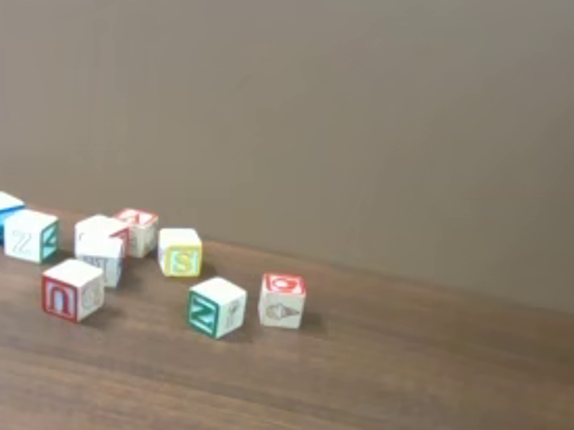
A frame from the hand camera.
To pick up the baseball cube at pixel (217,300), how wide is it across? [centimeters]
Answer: 3.9 centimeters
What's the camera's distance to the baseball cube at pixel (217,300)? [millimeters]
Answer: 466 millimeters
